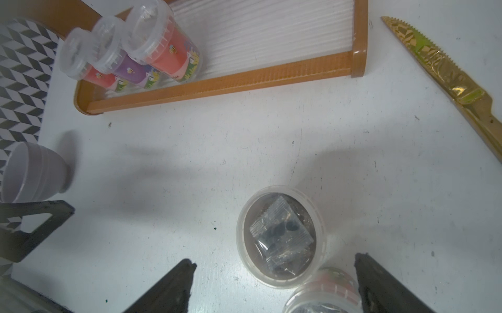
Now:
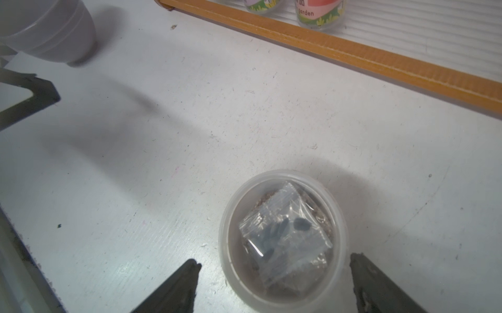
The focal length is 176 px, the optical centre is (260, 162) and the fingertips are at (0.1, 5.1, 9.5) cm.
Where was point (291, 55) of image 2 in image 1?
[187, 104]
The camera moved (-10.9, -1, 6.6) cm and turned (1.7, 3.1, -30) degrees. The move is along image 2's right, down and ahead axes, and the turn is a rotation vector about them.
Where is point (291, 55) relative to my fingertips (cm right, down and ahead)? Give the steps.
Same point in image 1: (187, 104)
Lens distortion: small
Without the rotation = (187, 104) rotated by (-1.7, -3.1, 30) degrees = (215, 77)
Shift in x = 215 - 291 = -76 px
Pixels from centre = 215 - 260 = -45 px
Depth = (focal length · move right - pixels from centre · move ahead) / shift = (176 · (-10.9) - (-45) · 6.6) / (-76) = (-1918.4 - (-297)) / (-76) = -1621.4 / (-76) = 21.3 cm
Right of the camera ≈ 3.7 cm
Down from the camera ≈ -12.2 cm
From the fingertips = (right, down, depth) - fingertips = (3.7, -12.2, 21.3) - (0.1, 5.1, 9.5) = (3.6, -17.3, 11.8) cm
Is that point where the fingertips would close? no
